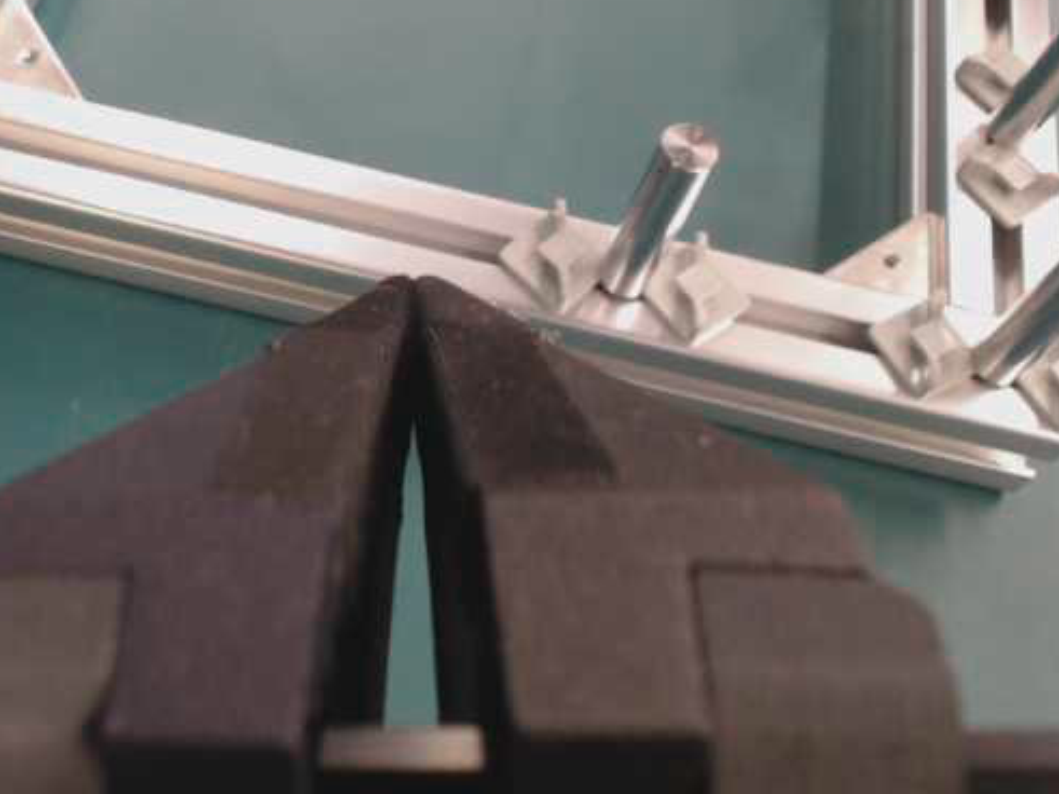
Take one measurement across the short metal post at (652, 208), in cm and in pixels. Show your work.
True size ≈ 1.2 cm
Endpoints: (632, 198), (682, 223)
Size in the image = √((682 - 632)² + (223 - 198)²) = 56 px
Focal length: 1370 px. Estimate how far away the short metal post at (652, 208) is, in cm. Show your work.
Depth = focal length · true size / size in the image = 1370 · 1.2 / 56 = 29.4 cm
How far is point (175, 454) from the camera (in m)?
0.088
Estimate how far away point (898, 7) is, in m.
0.413
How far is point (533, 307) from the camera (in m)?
0.319
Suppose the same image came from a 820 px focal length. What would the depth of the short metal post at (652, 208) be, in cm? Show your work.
Depth = focal length · true size / size in the image = 820 · 1.2 / 56 = 17.6 cm
